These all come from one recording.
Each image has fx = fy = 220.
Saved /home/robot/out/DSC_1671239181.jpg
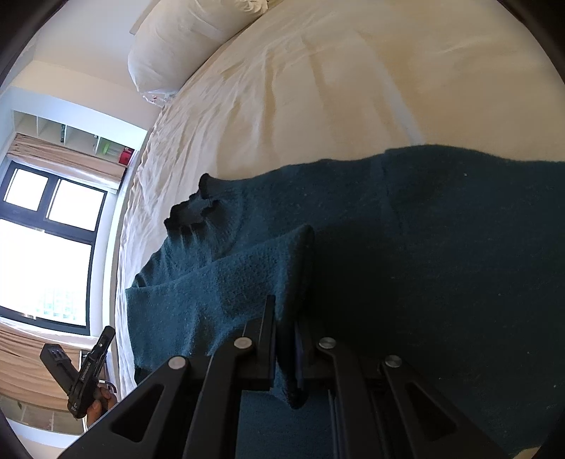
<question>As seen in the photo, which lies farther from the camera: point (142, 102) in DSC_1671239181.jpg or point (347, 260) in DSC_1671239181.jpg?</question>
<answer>point (142, 102) in DSC_1671239181.jpg</answer>
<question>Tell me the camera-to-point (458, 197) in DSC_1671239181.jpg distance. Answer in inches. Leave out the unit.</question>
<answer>3.4</answer>
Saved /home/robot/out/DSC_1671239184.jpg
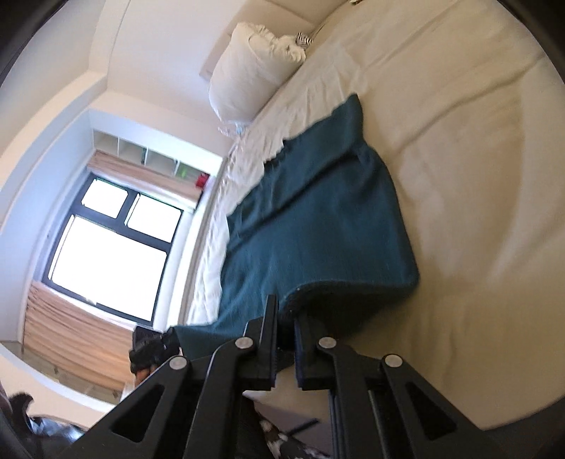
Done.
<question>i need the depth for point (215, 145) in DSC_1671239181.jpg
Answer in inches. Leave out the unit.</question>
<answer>10.6</answer>
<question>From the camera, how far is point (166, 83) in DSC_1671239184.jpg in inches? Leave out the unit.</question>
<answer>60.3</answer>
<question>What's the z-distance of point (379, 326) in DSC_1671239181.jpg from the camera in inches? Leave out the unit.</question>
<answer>4.1</answer>
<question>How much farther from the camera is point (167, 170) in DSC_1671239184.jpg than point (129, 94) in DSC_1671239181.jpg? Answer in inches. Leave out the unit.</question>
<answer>46.7</answer>
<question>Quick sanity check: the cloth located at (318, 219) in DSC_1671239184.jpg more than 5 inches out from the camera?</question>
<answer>yes</answer>
